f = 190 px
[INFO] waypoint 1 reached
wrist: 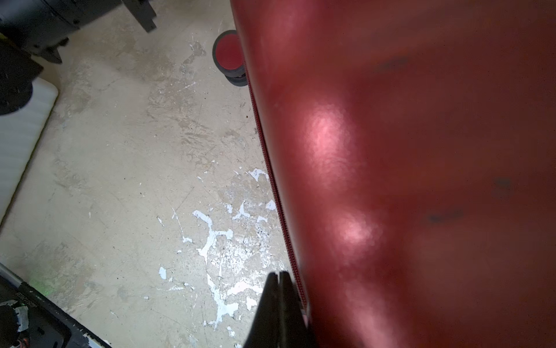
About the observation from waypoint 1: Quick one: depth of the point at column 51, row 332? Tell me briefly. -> Estimated at 11.9 inches.
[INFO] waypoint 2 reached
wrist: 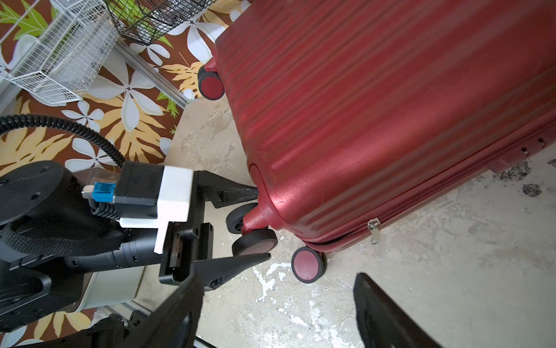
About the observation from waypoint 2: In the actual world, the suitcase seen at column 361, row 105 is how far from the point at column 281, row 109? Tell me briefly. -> I'd say 3.2 inches.
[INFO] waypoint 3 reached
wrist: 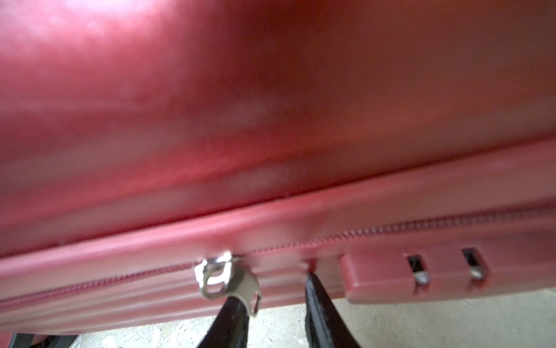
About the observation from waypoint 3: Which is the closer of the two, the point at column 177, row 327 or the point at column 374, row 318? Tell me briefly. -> The point at column 374, row 318.
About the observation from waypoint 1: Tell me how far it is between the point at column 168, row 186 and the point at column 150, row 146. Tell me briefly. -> The distance is about 2.9 inches.
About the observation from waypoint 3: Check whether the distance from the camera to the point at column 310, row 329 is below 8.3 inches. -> Yes.
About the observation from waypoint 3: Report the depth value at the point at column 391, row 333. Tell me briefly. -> The point at column 391, row 333 sits about 5.3 inches away.
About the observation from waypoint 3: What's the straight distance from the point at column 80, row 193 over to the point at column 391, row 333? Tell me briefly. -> About 7.3 inches, straight-line.
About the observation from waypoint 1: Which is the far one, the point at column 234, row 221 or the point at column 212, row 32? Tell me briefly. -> The point at column 212, row 32 is farther.
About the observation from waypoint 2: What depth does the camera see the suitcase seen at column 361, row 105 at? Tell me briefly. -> 6.7 inches from the camera.
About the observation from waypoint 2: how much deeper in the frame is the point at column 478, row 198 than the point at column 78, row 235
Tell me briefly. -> 5.2 inches more distance.
